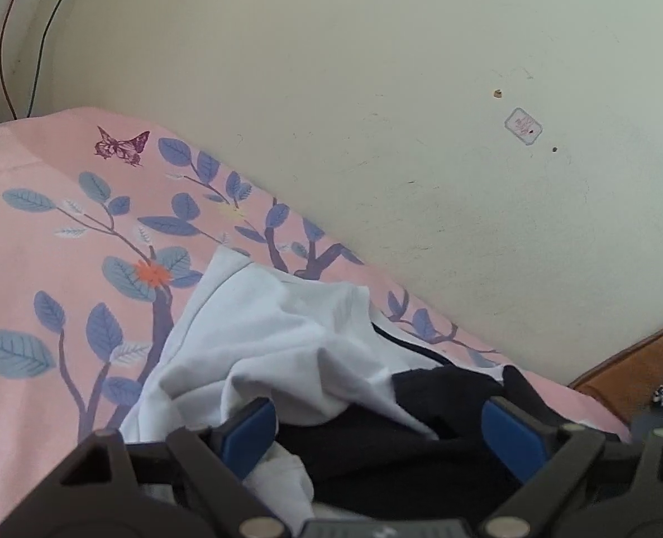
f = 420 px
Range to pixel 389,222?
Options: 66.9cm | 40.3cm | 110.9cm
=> 40.3cm
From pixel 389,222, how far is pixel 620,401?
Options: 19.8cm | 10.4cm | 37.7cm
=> 37.7cm
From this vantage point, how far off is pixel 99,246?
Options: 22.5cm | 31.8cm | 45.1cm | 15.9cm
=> 22.5cm
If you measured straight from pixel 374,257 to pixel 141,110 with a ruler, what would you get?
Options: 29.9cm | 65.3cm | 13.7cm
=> 29.9cm
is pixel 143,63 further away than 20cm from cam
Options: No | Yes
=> Yes
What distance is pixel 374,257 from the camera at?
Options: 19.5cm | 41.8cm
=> 41.8cm
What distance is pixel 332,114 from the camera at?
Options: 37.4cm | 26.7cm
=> 37.4cm
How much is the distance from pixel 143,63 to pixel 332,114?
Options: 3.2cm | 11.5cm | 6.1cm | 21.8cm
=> 21.8cm
